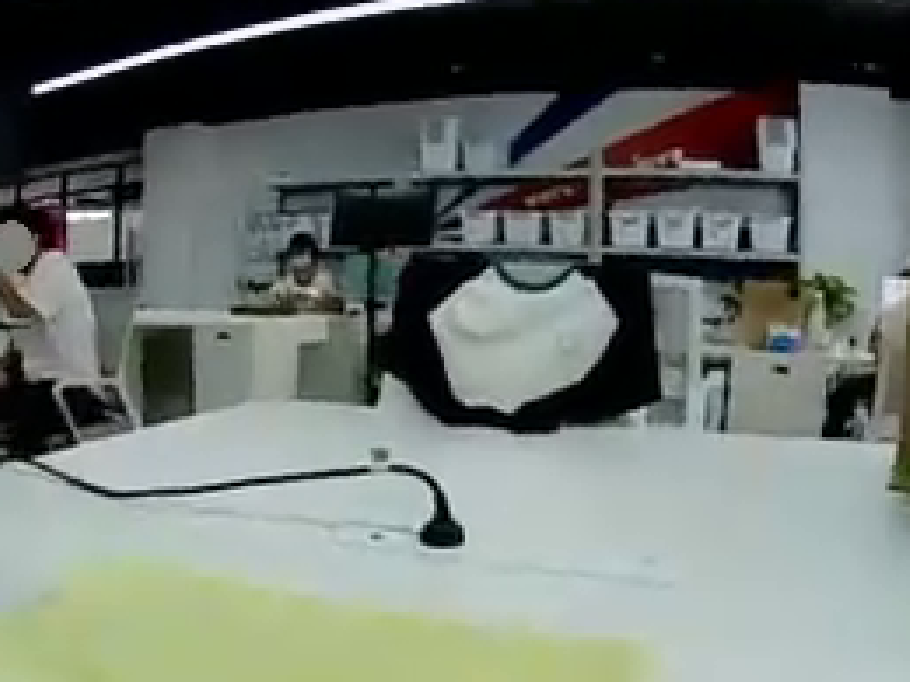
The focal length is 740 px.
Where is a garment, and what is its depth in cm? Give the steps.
Location: (523, 354)
Edges: (387, 340), (656, 346)
Size in the image = sqrt((656 - 387)**2 + (346 - 340)**2) = 269 px
Actual size ~ 45.5 cm
Distance from the camera = focal length * actual size / size in the image = 740 * 45.5 / 269 = 125.2 cm
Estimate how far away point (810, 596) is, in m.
0.455
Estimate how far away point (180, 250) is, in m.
6.211
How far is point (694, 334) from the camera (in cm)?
220.9
